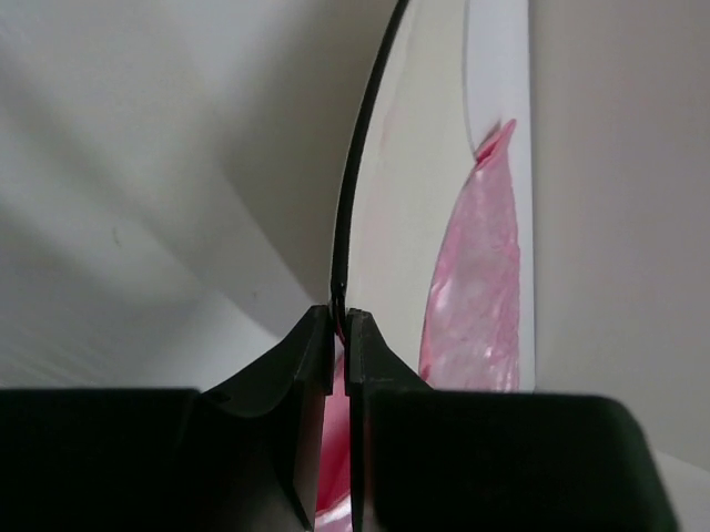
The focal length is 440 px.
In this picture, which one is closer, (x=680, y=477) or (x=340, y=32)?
(x=340, y=32)

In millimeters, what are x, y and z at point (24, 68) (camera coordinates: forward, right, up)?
(115, -88, 54)

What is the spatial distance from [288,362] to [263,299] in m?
0.12

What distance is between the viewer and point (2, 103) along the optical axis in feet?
0.37

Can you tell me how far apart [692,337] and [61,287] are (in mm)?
787

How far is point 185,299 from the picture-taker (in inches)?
6.78

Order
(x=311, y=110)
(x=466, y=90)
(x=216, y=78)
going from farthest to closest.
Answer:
(x=466, y=90), (x=311, y=110), (x=216, y=78)

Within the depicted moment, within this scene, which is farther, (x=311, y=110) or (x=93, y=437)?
(x=311, y=110)

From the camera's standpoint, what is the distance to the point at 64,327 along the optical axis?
137 mm

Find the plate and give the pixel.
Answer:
(353, 188)

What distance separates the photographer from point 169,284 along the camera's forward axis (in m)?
0.16

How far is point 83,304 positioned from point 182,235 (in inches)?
1.62

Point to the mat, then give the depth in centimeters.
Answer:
[477, 288], 45.1 centimeters

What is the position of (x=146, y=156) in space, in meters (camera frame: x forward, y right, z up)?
(0.147, -0.070, 0.038)

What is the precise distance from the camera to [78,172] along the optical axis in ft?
0.43

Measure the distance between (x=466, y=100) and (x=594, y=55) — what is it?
0.18 m

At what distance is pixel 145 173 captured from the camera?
0.484ft

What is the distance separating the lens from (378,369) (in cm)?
9.2

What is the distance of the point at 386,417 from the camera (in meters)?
0.03
